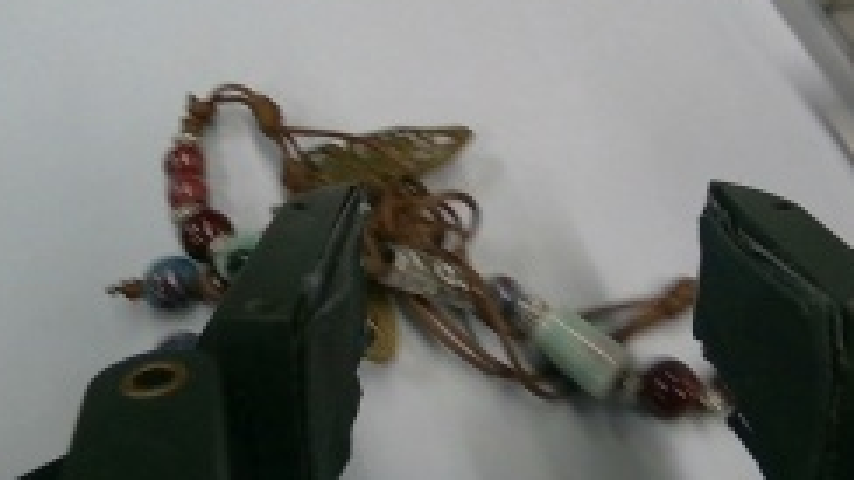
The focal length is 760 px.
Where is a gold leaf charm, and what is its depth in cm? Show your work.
Location: (393, 155)
Edges: (310, 166), (462, 144)
Size in the image = √((462 - 310)² + (166 - 144)²) = 154 px
Actual size ≈ 3.0 cm
Distance from the camera = focal length · actual size / size in the image = 760 · 3.0 / 154 = 14.8 cm
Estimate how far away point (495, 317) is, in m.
0.125
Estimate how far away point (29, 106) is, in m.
0.165
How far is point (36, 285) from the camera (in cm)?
14.5
